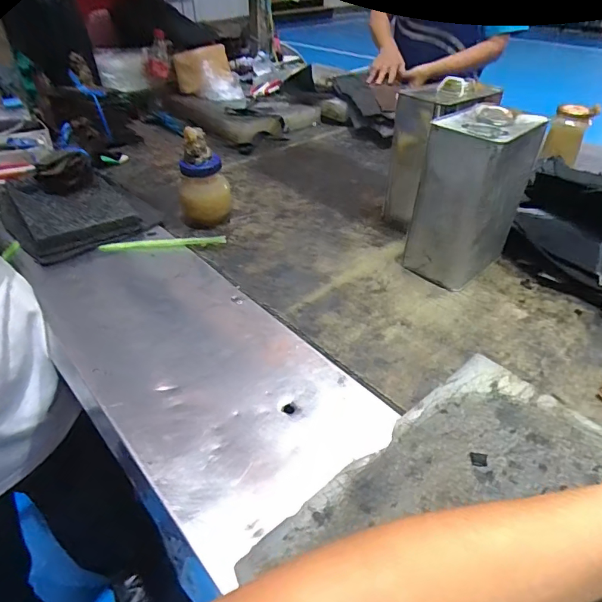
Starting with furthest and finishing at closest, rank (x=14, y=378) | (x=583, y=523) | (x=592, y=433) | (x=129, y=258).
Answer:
1. (x=129, y=258)
2. (x=14, y=378)
3. (x=592, y=433)
4. (x=583, y=523)

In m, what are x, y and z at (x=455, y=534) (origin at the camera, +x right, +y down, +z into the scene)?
(0.079, 0.120, 0.226)

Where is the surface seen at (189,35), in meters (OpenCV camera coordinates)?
(-0.343, -0.816, 1.359)

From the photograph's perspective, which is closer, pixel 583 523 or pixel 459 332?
pixel 583 523

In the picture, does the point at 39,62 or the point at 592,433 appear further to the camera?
the point at 39,62

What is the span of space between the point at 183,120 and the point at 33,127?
1.410ft

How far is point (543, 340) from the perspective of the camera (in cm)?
59.2

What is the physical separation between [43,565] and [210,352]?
89.4 centimetres

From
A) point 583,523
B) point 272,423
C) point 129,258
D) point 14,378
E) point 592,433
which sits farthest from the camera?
point 129,258

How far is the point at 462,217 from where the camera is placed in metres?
0.617

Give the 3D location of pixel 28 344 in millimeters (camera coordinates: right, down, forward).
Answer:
(-344, 55, 560)

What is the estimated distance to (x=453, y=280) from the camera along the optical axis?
0.678m

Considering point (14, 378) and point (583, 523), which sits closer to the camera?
point (583, 523)

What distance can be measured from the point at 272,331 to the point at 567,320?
0.419 meters

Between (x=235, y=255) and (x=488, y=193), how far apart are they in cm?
39.7

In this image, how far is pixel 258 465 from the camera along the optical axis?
0.452 meters

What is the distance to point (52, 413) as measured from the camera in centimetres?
61.6

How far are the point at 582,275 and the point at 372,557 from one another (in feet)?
1.977

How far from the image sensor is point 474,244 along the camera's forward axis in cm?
63.5

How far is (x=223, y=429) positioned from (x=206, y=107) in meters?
1.053

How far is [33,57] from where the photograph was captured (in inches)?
38.42

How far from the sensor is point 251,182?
103.1 cm

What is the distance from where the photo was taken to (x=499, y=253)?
73.5 centimetres
